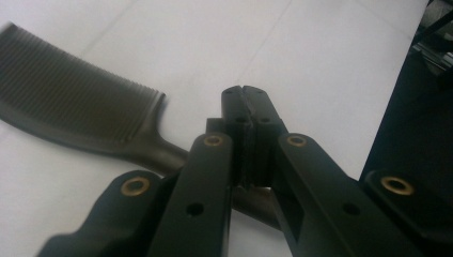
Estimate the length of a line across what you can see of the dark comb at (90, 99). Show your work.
True size ≈ 5.0 cm
Edges: (69, 146), (104, 71)
Apparent size = √((104 − 69)² + (146 − 71)²) = 83 px
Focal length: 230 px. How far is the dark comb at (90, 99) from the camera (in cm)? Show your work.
Depth = focal length × true size ÷ apparent size = 230 × 5.0 ÷ 83 = 13.9 cm
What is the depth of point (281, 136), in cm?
8.3
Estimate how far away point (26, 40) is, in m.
0.14
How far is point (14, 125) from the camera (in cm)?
12.9
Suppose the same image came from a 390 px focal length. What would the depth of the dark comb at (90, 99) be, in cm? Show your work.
Depth = focal length × true size ÷ apparent size = 390 × 5.0 ÷ 83 = 23.5 cm
